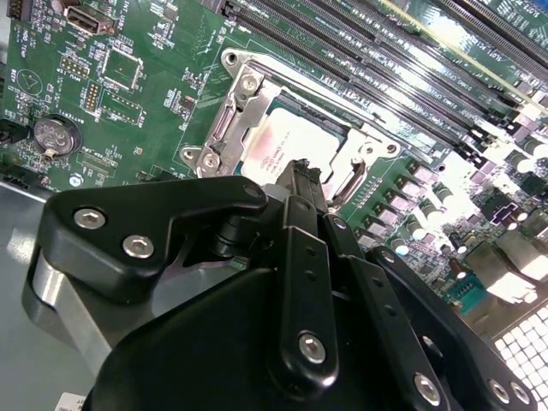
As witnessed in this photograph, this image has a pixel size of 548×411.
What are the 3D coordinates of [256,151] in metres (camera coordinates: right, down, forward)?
(-0.009, -0.027, 0.175)

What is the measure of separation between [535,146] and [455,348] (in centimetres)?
13.6

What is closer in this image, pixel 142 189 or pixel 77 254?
pixel 77 254

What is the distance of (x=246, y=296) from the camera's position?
0.08 metres

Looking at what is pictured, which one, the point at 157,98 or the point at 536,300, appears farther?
the point at 536,300

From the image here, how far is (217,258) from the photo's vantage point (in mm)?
110

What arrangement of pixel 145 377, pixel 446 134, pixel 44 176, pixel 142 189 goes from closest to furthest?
pixel 145 377 < pixel 142 189 < pixel 446 134 < pixel 44 176

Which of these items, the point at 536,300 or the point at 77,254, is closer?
the point at 77,254

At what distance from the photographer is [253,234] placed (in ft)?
0.36

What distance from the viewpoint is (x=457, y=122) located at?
0.557ft

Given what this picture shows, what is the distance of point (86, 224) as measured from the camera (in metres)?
0.07

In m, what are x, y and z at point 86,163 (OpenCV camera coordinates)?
(-0.106, -0.022, 0.191)

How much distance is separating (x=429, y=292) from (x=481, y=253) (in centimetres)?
12.8

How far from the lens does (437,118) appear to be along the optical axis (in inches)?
6.68

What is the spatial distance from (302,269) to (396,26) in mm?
124

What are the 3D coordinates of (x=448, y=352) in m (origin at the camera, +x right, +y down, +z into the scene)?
(0.047, 0.040, 0.090)

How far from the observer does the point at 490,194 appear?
0.636ft

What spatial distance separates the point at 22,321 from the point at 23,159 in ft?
0.31

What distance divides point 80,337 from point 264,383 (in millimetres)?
39

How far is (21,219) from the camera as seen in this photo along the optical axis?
0.18 m

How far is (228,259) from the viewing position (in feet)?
0.36

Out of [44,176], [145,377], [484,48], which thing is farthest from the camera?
[44,176]
